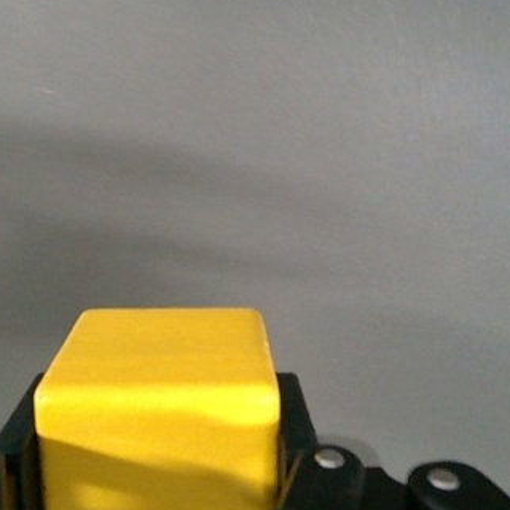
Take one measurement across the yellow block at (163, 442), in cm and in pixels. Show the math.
True size: about 4.8 cm
Opposite edges: (39, 442), (276, 442)
Size in the image = 276 - 39 = 237 px
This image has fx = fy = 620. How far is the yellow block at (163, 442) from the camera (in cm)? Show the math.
Depth = focal length * true size / size in the image = 620 * 4.8 / 237 = 12.6 cm
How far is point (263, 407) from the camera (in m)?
0.12
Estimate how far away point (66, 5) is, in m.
0.28
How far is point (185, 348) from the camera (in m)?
0.14
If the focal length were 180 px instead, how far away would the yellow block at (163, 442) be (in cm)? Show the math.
Depth = focal length * true size / size in the image = 180 * 4.8 / 237 = 3.6 cm
